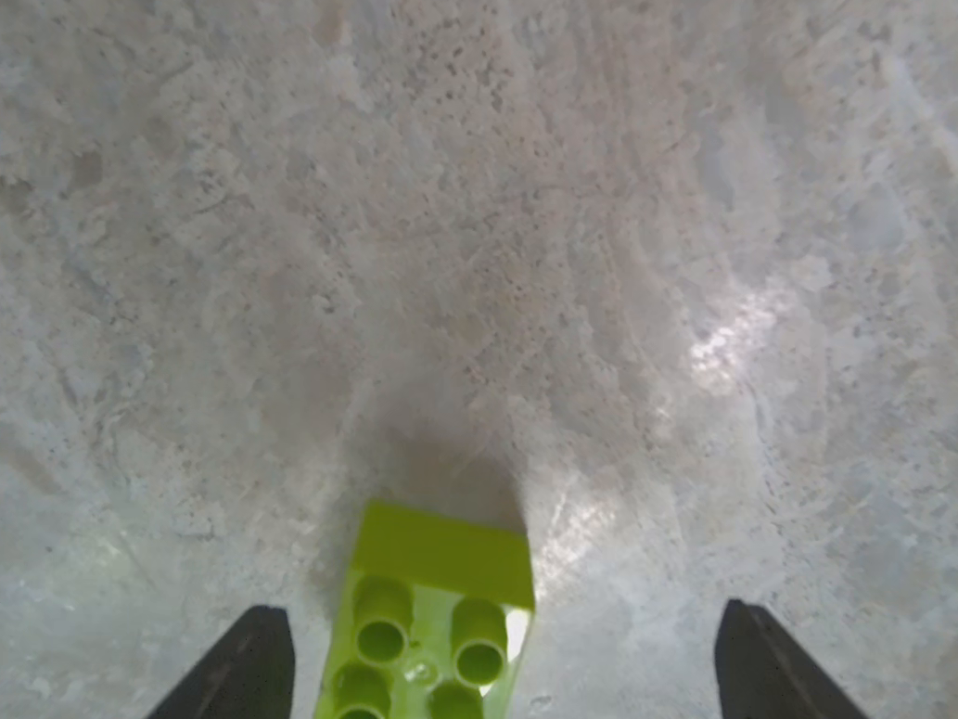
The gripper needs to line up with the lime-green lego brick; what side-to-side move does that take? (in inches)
Roughly 0.5 inches to the left.

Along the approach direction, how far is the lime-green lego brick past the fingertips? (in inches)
That'd be 0.5 inches.

